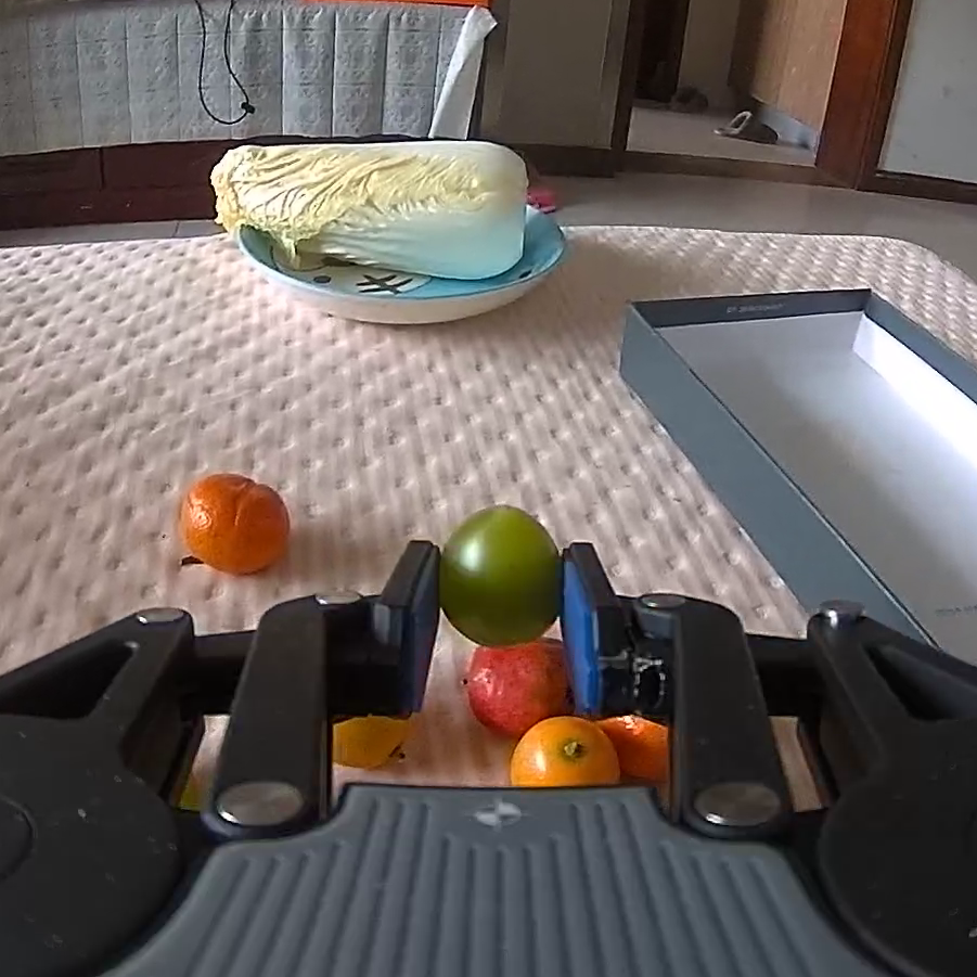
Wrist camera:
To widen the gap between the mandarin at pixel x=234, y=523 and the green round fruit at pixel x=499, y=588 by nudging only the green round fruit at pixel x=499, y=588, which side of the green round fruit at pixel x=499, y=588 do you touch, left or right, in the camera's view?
left
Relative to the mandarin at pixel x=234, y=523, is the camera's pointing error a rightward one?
yes
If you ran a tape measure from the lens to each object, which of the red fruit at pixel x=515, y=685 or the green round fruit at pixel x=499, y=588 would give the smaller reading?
the green round fruit
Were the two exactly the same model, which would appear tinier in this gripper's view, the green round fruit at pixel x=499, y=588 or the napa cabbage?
the napa cabbage
